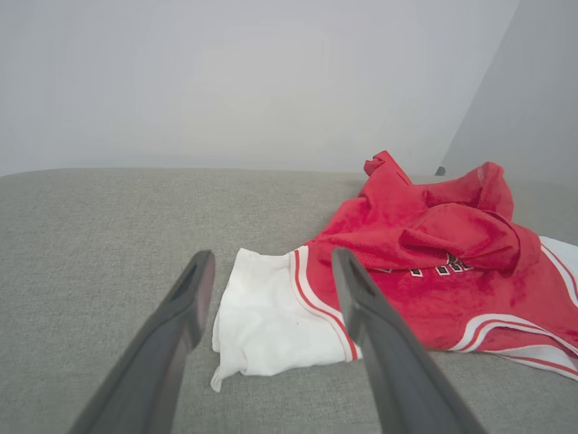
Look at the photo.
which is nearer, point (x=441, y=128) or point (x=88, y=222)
Point (x=88, y=222).
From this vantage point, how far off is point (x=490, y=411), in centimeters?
21.7 cm.
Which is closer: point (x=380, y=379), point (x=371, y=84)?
Point (x=380, y=379).
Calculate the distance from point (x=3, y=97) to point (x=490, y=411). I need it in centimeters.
75.1 cm.
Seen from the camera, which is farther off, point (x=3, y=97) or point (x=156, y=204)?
Point (x=3, y=97).
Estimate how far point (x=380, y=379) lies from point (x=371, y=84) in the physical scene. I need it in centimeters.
62.4 cm.
